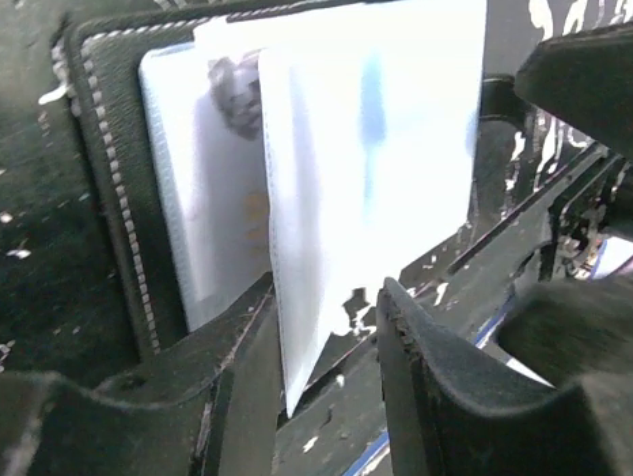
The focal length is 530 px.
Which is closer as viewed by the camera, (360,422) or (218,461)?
(218,461)

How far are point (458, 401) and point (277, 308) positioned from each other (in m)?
0.073

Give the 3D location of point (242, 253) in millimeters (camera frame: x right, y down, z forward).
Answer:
(-20, 4, 145)

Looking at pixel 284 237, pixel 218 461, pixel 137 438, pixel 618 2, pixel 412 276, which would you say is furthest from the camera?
pixel 618 2

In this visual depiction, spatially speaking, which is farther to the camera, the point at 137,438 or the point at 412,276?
the point at 412,276

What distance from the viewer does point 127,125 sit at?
117mm

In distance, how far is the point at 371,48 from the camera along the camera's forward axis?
0.156 metres

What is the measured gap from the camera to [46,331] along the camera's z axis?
0.122m

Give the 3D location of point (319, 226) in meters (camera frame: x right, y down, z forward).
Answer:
(0.001, -0.003, 0.156)

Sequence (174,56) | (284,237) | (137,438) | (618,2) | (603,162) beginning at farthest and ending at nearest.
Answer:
(603,162), (618,2), (284,237), (174,56), (137,438)

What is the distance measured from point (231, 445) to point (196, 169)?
0.068 metres

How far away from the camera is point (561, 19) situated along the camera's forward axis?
0.849 feet

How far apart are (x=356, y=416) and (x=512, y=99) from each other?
160 millimetres

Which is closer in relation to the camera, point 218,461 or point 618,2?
point 218,461

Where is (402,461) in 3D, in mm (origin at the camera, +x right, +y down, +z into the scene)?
(15, 38, 91)

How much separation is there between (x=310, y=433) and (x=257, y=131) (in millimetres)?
139

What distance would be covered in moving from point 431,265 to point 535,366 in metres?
0.175

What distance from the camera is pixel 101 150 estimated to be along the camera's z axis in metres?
0.115

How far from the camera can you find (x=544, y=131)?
11.29 inches

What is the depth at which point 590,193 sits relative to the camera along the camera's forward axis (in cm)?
36.8

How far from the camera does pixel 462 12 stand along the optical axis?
0.180m

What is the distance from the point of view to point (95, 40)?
0.107m

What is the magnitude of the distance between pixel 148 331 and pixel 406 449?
0.079 meters
